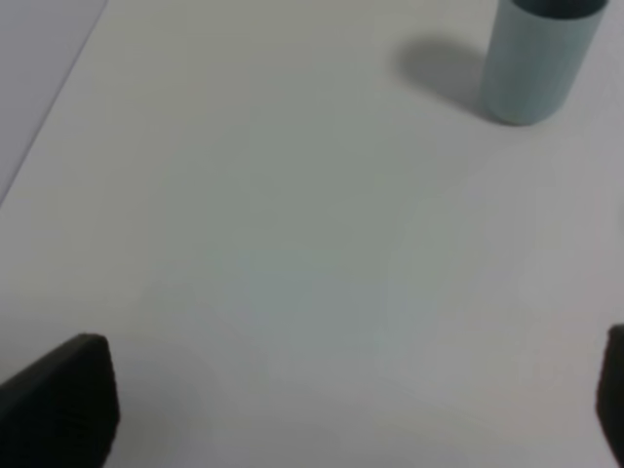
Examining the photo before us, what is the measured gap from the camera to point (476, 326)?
1.111 feet

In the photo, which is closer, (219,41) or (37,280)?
(37,280)

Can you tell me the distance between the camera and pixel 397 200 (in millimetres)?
398

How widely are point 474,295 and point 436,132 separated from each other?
0.14 meters

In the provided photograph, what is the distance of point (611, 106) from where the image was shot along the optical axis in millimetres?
435

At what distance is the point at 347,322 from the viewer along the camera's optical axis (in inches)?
13.57

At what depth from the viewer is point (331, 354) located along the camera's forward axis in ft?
1.09

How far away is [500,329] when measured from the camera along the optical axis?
1.105 ft

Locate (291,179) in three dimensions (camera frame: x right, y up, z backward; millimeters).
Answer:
(-14, 35, -414)

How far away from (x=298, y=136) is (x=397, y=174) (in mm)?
80

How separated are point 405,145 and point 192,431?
0.24m

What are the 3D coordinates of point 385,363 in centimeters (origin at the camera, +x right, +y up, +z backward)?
(4.1, -7.3, -32.8)

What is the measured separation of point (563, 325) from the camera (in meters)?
0.34

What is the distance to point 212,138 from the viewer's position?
442mm

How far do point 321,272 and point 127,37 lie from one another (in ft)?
0.99

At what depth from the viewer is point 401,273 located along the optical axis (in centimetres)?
36.3

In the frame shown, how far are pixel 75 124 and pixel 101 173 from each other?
2.40 inches

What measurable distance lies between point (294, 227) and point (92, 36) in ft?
0.94

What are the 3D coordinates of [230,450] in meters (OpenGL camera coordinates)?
(-0.041, -0.112, -0.304)

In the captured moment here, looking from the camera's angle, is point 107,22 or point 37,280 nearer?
point 37,280

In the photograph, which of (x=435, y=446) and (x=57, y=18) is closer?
(x=435, y=446)
